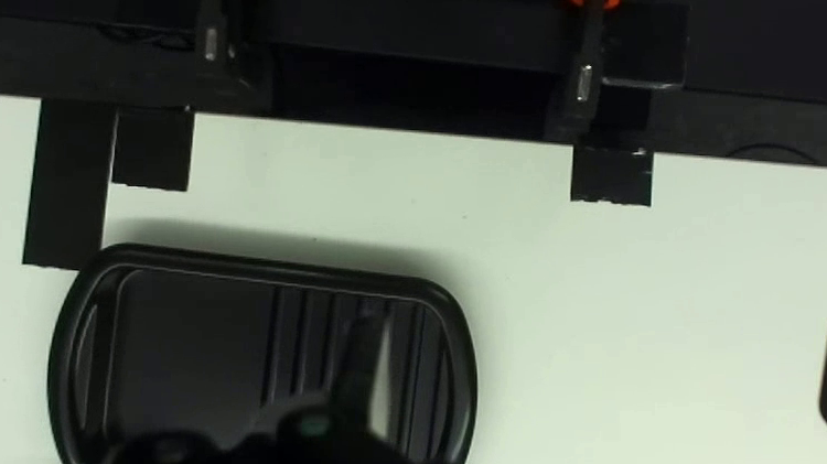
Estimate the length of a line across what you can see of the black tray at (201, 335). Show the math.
Real span ≈ 25.6 cm
Opposite edges: (48, 370), (470, 343)
Apparent span = √((470 - 48)² + (370 - 343)²) = 423 px
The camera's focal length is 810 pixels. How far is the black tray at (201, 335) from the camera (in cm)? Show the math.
Depth = focal length × real span / apparent span = 810 × 25.6 / 423 = 49.0 cm
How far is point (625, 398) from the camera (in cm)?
51.0
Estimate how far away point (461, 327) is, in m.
0.487
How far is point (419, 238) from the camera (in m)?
0.512
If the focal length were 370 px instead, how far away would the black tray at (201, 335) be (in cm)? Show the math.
Depth = focal length × real span / apparent span = 370 × 25.6 / 423 = 22.4 cm
